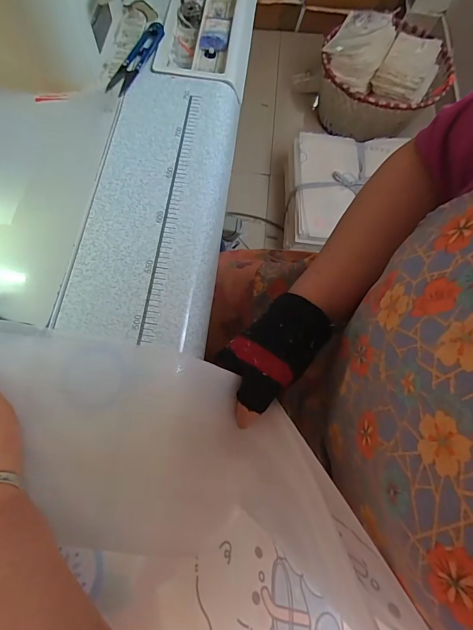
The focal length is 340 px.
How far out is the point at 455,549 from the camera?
0.550 ft

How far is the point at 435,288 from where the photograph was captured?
0.691ft

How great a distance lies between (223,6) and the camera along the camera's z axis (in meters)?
0.415

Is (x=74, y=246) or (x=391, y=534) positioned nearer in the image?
(x=391, y=534)

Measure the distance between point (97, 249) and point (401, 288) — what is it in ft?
0.778

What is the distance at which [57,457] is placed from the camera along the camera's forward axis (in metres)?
0.225

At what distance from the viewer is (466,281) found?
196 millimetres

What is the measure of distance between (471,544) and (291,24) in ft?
6.256

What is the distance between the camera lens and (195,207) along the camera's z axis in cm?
31.2

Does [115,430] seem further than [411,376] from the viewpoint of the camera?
Yes

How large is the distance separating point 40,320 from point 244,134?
1.357m

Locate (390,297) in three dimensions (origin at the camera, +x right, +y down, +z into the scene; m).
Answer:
(0.102, -0.012, 0.244)

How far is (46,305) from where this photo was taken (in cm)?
26.4

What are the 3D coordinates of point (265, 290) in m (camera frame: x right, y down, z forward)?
(0.034, -0.033, 0.437)

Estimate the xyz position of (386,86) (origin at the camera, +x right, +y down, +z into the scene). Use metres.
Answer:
(0.483, -0.750, 1.159)

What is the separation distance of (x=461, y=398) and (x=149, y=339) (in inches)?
7.83

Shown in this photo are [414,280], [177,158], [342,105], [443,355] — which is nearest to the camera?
[443,355]

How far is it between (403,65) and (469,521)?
141.7 centimetres

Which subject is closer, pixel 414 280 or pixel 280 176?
pixel 414 280

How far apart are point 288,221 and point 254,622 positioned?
95.0 centimetres

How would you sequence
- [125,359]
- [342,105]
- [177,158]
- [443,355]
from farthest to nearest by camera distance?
[342,105] → [177,158] → [125,359] → [443,355]

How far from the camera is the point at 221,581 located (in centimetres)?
25.0

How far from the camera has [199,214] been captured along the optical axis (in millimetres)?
310
